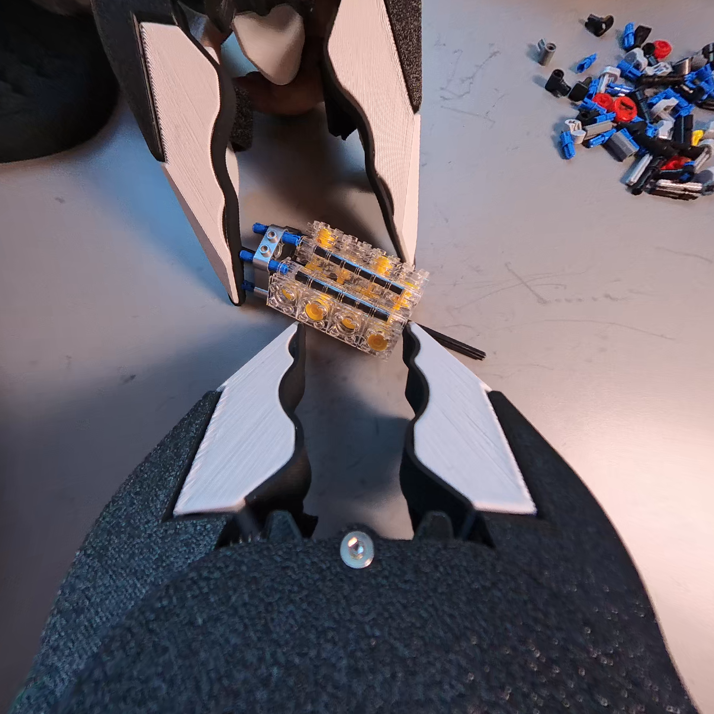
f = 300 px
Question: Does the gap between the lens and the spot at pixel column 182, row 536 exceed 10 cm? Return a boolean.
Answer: false

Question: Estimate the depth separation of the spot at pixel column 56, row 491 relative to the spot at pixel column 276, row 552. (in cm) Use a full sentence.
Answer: The spot at pixel column 56, row 491 sits deeper in the scene than the spot at pixel column 276, row 552, by 9.1 cm.

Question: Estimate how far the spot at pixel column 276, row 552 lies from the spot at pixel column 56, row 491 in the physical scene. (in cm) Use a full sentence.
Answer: Measured in 3D, the distance from the spot at pixel column 56, row 491 to the spot at pixel column 276, row 552 is 16.0 cm.

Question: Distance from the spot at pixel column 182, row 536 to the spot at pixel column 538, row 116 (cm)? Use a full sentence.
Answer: The Euclidean distance from the spot at pixel column 538, row 116 to the spot at pixel column 182, row 536 measures 27.3 cm.

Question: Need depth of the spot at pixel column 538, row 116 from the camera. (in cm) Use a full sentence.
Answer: The spot at pixel column 538, row 116 lies at roughly 19.0 cm from the camera.

